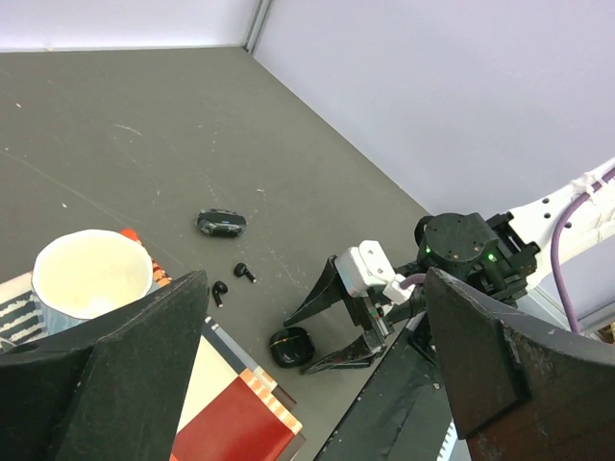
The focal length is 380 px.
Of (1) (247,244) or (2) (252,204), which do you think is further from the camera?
(2) (252,204)

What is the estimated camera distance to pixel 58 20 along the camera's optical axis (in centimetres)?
60.8

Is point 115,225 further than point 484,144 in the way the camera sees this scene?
No

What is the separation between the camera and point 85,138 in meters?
0.520

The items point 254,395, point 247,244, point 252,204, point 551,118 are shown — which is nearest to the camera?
point 254,395

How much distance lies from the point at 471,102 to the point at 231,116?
1.541 feet

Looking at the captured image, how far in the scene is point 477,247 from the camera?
352mm

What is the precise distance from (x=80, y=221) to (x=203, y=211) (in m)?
0.143

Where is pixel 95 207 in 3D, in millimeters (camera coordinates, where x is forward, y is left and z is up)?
(457, 266, 28)

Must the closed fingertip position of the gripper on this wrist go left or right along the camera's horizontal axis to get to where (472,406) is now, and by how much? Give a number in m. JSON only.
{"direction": "right", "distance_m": 0.043}

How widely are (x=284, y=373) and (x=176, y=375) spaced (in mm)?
334

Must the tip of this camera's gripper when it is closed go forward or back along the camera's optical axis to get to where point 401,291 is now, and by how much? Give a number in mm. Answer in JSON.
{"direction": "forward", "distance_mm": 165}

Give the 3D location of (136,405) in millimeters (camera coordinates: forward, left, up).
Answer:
(93, 44, -44)

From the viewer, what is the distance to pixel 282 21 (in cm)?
91.0

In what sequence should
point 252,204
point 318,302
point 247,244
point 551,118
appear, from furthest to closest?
point 551,118
point 252,204
point 247,244
point 318,302

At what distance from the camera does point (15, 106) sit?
50.2cm

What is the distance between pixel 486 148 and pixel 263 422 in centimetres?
65.2

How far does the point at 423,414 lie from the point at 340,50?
0.750 m

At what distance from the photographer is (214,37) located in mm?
884

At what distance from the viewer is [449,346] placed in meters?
0.122

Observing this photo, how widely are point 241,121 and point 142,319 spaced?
674 millimetres

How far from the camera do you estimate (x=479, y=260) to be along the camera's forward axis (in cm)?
37.9

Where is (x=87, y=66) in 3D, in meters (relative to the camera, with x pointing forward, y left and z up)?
(0.621, 0.376, 0.275)

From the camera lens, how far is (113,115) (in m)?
0.575

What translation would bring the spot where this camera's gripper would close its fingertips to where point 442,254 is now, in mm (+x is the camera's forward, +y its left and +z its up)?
(201, -121, -2)

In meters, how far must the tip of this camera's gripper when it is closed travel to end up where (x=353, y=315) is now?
0.305

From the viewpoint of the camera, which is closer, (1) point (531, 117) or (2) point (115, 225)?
(2) point (115, 225)
